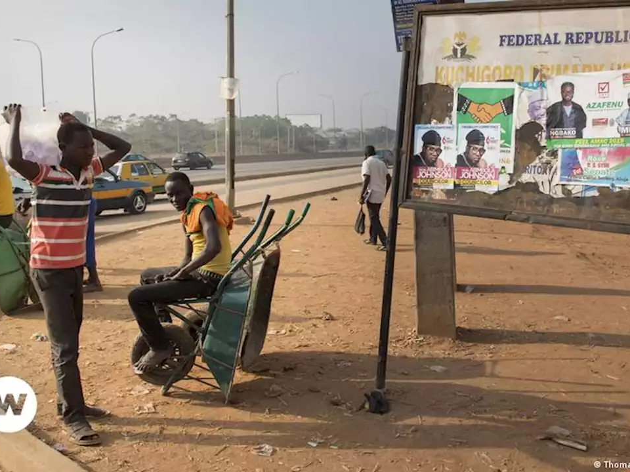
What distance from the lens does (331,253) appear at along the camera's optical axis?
10.1 metres

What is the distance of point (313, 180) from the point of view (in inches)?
1342

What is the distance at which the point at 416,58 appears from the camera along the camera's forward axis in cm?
389

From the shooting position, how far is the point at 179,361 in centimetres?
437

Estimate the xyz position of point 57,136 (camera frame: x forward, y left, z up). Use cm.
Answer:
(396, 154, 60)

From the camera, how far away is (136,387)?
4.56m

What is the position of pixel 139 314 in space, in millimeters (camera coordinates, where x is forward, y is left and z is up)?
(4186, 1117, -500)

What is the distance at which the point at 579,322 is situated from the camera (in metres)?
5.94

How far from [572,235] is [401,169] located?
342 inches

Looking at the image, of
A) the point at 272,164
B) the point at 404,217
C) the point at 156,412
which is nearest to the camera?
the point at 156,412

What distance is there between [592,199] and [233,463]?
7.91 feet

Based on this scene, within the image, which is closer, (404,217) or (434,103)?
(434,103)

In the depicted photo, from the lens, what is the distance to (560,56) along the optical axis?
356cm

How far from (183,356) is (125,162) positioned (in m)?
17.6

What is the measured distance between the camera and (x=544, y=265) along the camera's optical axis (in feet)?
28.6

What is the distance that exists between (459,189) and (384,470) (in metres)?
1.67

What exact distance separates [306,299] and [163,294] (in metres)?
2.99

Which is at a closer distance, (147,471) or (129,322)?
(147,471)

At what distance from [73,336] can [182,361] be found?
2.38 feet

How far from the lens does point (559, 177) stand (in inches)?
142

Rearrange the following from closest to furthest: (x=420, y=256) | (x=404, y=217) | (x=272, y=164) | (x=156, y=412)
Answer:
(x=156, y=412) < (x=420, y=256) < (x=404, y=217) < (x=272, y=164)

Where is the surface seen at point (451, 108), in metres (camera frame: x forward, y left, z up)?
(3.86, -0.81, 0.76)

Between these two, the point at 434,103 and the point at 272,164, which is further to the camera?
the point at 272,164
